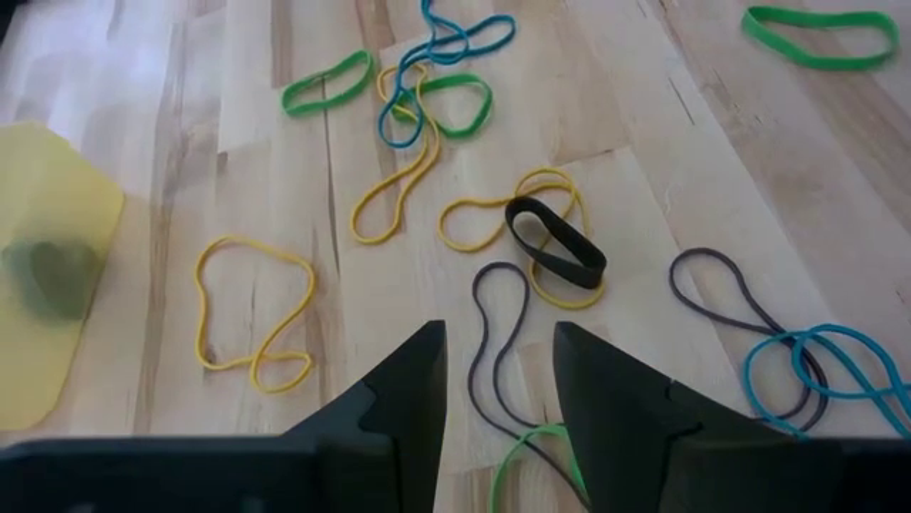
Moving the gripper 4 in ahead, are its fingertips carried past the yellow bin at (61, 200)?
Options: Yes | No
No
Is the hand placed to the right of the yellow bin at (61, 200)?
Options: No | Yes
Yes
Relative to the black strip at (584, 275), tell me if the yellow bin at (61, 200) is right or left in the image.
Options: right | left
left
